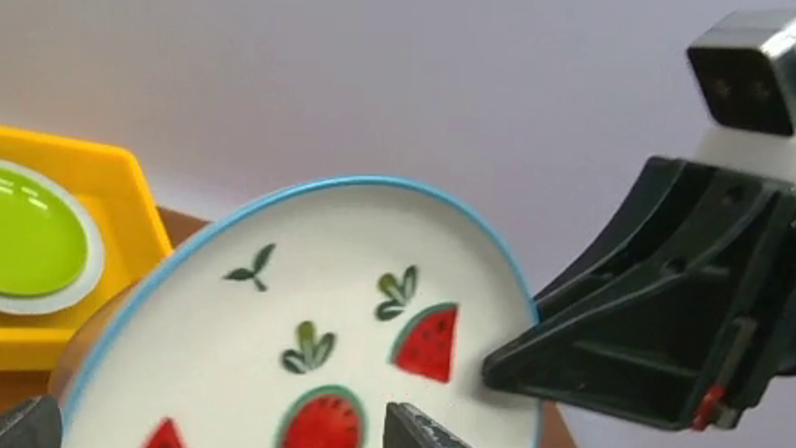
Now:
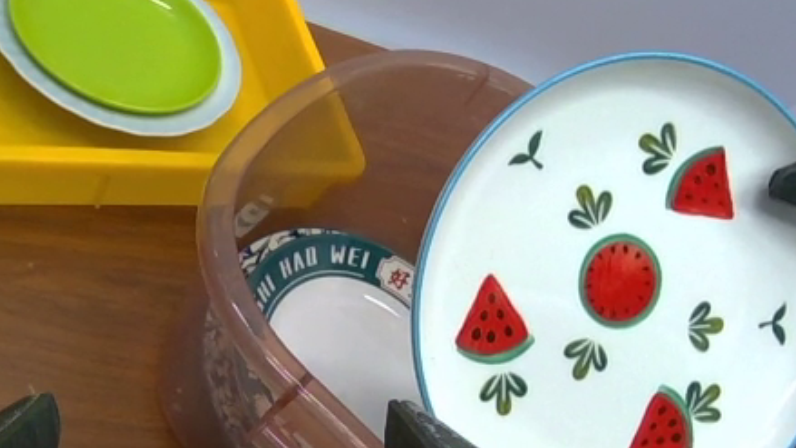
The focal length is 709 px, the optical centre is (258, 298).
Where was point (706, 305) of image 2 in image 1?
hidden
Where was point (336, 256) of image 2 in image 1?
hidden
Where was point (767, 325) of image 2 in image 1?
out of view
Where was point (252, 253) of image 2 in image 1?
hidden
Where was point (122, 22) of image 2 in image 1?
[5, 220]
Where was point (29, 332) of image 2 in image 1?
out of view
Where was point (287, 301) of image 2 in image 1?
out of view
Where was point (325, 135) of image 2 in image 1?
hidden
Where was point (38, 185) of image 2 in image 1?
out of view
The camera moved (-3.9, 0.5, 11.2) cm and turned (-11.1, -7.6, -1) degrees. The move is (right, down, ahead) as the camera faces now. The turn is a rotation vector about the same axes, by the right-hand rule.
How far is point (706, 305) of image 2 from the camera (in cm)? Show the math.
Match in image 1: hidden, so can't triangulate
Estimated depth ≈ 30.9 cm
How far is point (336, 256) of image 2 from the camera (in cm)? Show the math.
Match in image 1: hidden, so can't triangulate
Estimated depth ≈ 48.8 cm
